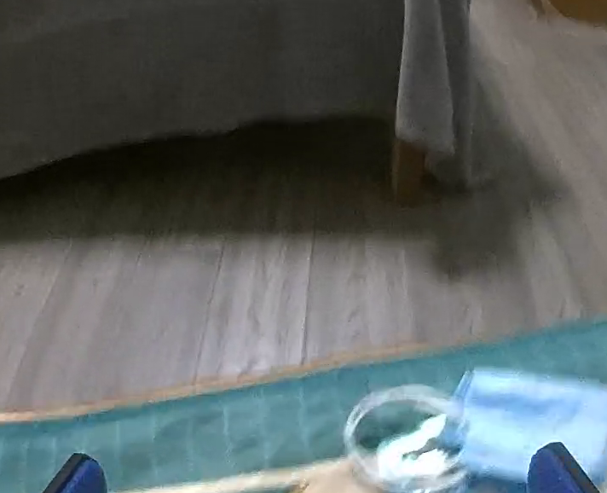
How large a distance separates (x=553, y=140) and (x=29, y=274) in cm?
88.0

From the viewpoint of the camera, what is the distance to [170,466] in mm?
233

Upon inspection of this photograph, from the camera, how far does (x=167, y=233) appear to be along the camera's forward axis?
72.6 centimetres

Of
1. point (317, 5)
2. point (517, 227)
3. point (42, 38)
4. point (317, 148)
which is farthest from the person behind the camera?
point (317, 148)

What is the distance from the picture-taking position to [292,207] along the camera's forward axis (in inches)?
29.15

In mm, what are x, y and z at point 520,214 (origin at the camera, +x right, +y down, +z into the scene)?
(306, -51, 701)

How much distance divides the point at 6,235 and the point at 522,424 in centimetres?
81.0

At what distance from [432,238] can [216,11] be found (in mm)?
392

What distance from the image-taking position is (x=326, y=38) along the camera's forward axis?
56.6cm

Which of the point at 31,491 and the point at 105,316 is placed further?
the point at 105,316

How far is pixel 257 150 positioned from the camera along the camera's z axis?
0.854 metres

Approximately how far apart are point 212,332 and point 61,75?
1.293 feet

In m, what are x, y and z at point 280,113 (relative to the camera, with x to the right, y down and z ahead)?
(-0.029, -0.166, 0.637)

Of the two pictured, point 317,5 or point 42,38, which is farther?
point 42,38

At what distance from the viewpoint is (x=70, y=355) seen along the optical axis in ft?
1.923

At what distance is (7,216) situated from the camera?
2.621 feet

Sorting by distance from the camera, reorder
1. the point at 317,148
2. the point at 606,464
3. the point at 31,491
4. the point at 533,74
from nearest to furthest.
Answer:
the point at 606,464, the point at 31,491, the point at 317,148, the point at 533,74

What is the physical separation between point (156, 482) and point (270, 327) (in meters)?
0.367

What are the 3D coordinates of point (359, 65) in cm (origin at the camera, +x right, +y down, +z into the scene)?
(6.3, -21.1, 58.4)

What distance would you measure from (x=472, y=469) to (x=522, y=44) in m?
1.225

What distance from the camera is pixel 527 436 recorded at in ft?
0.679

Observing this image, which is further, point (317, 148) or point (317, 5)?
point (317, 148)

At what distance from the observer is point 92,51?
0.596 meters
